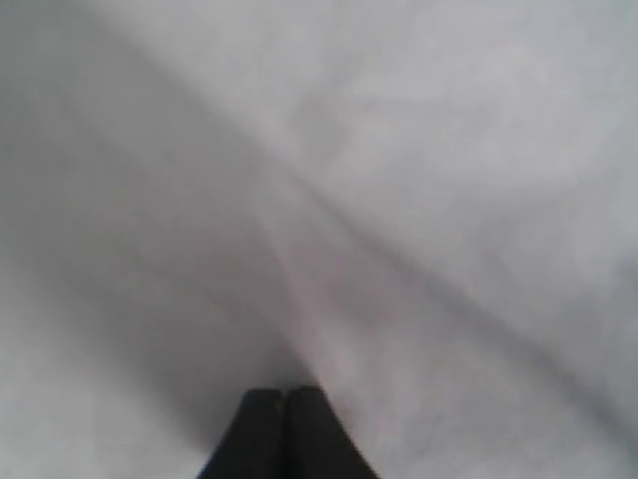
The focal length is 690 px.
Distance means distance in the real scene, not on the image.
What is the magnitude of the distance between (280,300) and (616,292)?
0.051 m

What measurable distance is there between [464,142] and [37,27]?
0.075 m

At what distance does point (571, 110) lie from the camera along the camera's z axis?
97 millimetres

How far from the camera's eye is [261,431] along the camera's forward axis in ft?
0.322

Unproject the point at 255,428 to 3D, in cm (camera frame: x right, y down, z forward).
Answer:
(-0.9, 2.7, 9.9)

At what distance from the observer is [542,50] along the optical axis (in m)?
0.096

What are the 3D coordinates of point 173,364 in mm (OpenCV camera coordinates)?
(-27, 23, 127)

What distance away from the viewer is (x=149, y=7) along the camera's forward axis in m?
0.113

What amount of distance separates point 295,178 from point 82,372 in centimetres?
5.9

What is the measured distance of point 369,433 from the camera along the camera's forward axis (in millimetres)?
119

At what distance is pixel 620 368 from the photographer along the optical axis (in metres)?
0.103

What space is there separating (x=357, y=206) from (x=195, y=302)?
35 mm

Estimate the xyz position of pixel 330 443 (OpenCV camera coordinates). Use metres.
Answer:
(0.002, 0.028, 0.096)

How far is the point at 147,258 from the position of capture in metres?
0.123

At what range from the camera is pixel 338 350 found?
0.117m

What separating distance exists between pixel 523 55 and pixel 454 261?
3.1 cm

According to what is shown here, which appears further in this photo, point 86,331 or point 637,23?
point 86,331

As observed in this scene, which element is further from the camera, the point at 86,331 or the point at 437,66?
the point at 86,331

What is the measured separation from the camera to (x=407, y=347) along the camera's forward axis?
0.113 meters

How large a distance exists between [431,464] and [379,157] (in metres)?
0.052
